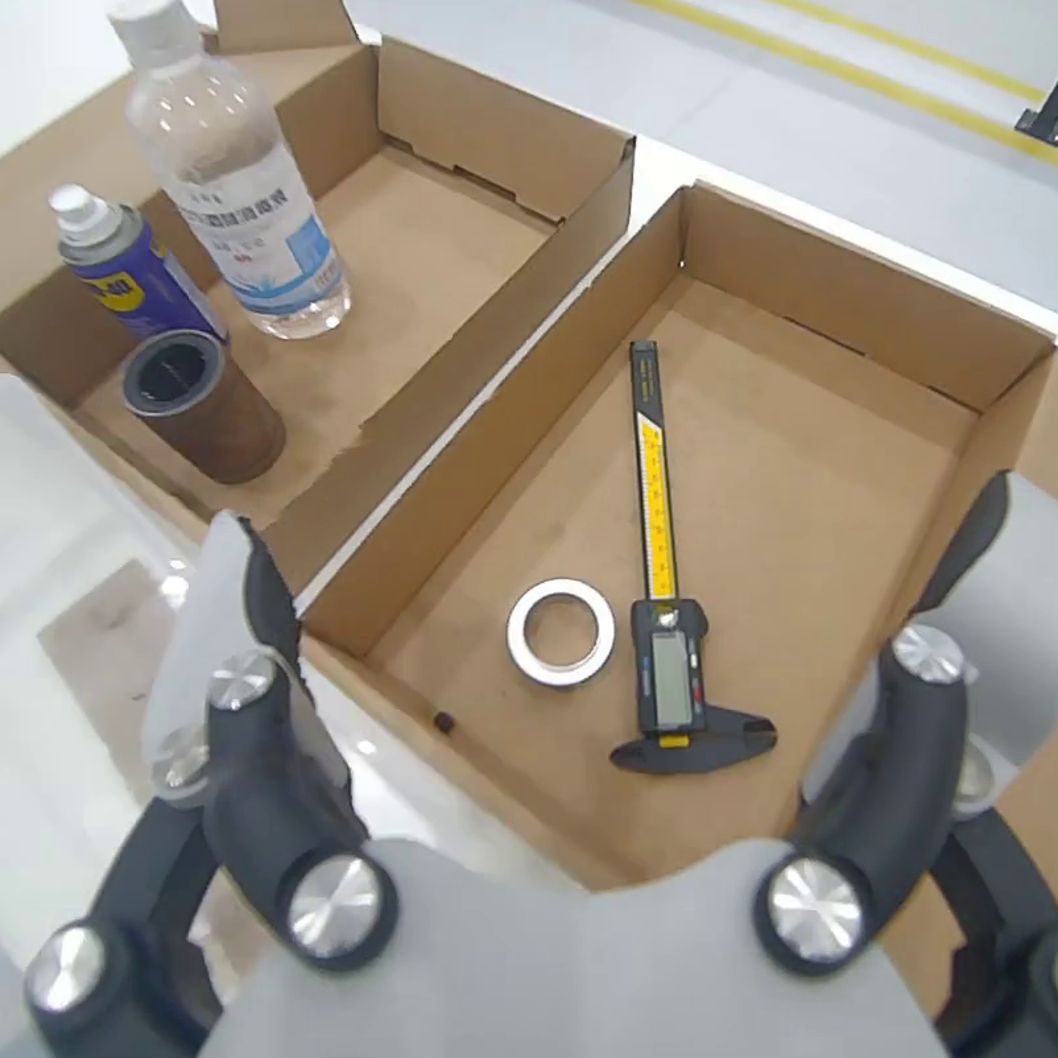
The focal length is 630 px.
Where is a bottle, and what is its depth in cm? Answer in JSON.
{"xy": [205, 124], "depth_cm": 26.9}
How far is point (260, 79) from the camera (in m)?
0.44
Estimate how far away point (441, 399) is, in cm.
33.1
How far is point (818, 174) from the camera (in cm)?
166.6
